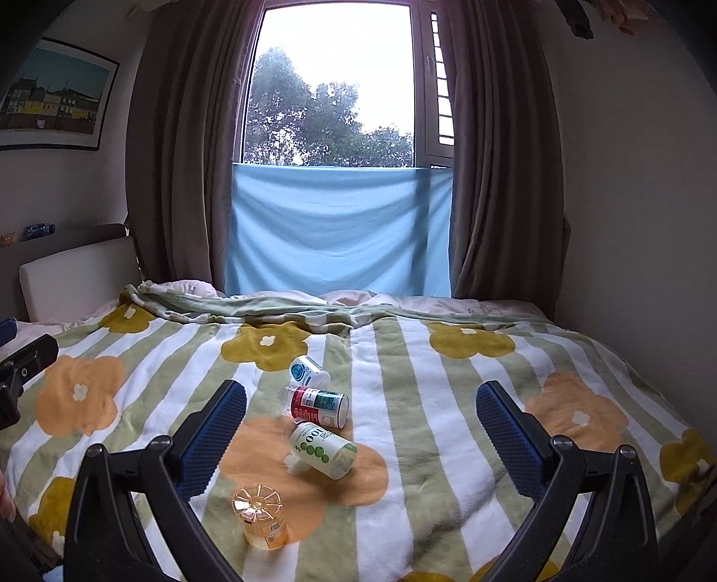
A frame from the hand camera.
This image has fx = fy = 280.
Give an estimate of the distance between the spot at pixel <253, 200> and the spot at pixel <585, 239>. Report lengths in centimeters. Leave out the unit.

147.9

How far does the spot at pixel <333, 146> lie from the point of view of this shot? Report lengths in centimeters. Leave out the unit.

112.5

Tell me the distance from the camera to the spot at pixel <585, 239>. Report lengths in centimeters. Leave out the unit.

84.5

